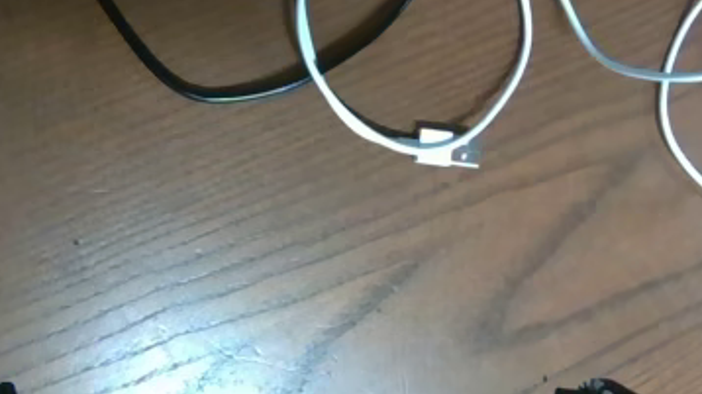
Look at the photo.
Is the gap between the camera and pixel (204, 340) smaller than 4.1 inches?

No

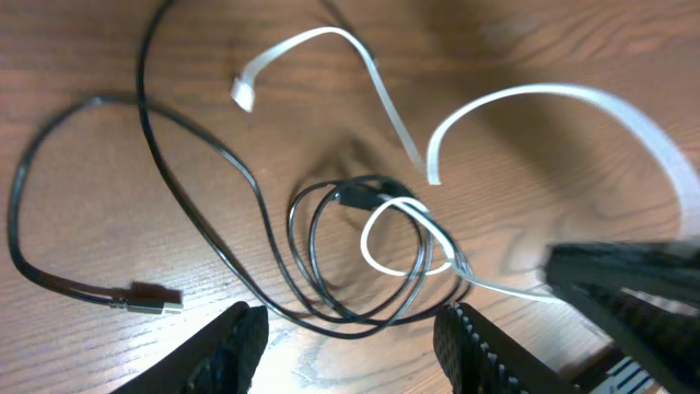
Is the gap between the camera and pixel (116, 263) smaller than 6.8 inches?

No

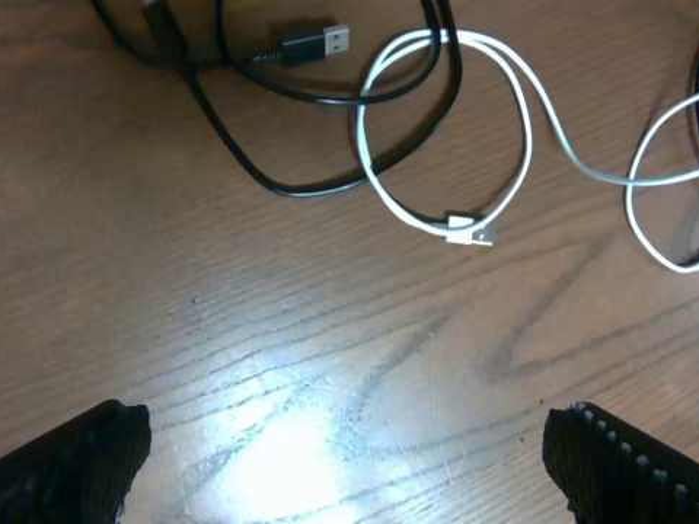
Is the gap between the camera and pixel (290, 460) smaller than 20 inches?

Yes

